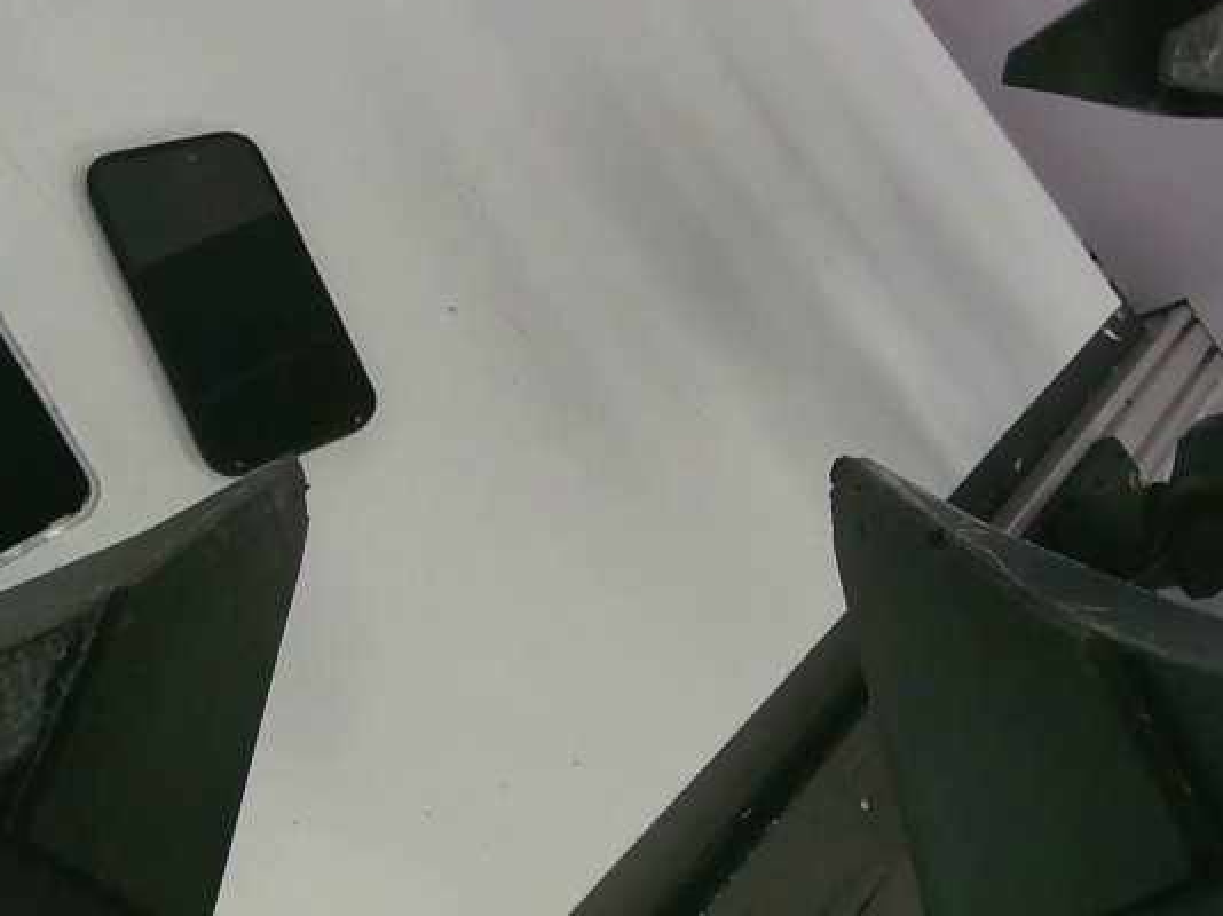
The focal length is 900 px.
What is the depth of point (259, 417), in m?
0.368
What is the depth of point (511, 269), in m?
0.462
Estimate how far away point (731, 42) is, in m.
0.607
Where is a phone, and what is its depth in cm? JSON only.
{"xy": [255, 349], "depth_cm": 37.7}
